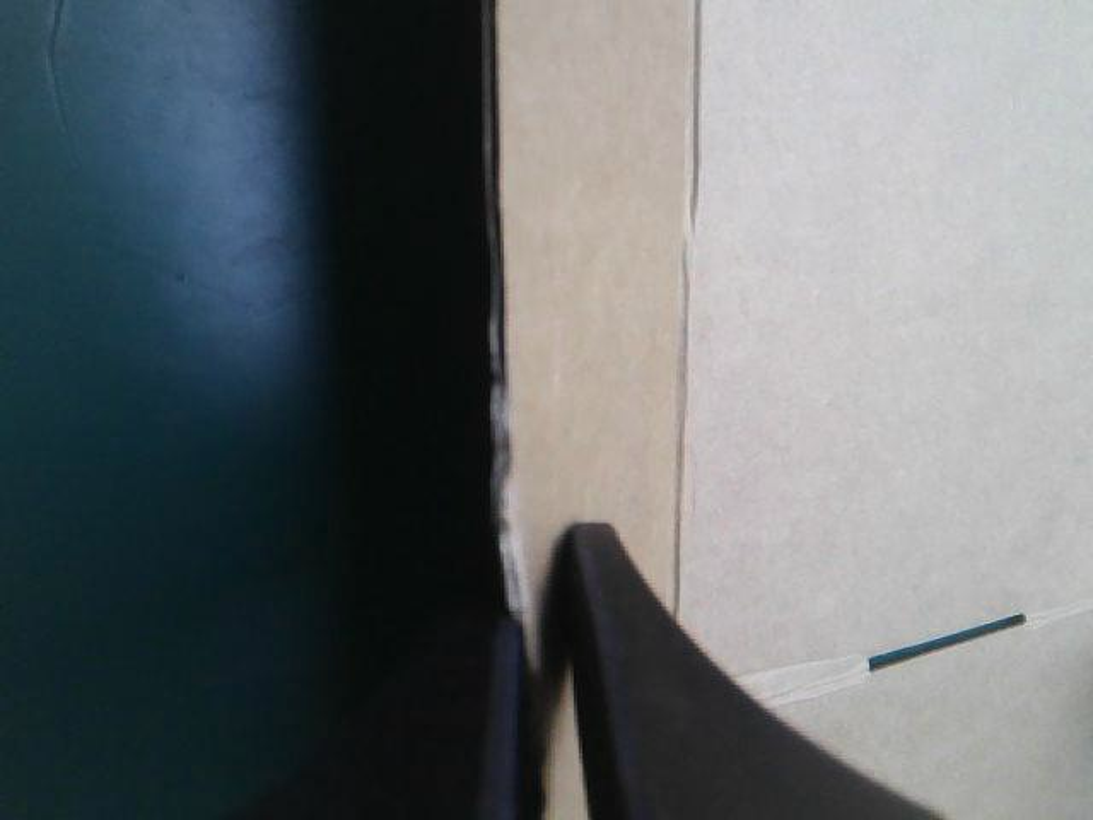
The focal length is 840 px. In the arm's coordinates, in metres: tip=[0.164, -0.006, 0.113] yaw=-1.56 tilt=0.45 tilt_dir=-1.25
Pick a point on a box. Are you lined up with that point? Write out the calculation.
Box: at (853, 342)
Where the gripper would land: (456, 496)
Gap right in the image ≈ 0.102 m
Gap up in the image ≈ 0.017 m
Image right, in the arm's axes = (cos(yaw), sin(yaw)) = (cos(-1.56), sin(-1.56)) = (0.011, -1.000)
Image up, in the arm's axes = (-sin(yaw), cos(yaw)) = (1.000, 0.011)
Move = gap right × image right + gap up × image up = 0.102 × (0.011, -1.000) + 0.017 × (1.000, 0.011) = (0.018, -0.102) m
Target = tip + move = (0.164, -0.006) + (0.018, -0.102) = (0.182, -0.108) m
Distance to move = √(0.018² + (-0.102)²) = 0.104 m
Lined up (within 0.02 m)? 0.104 ≥ 0.02, so no
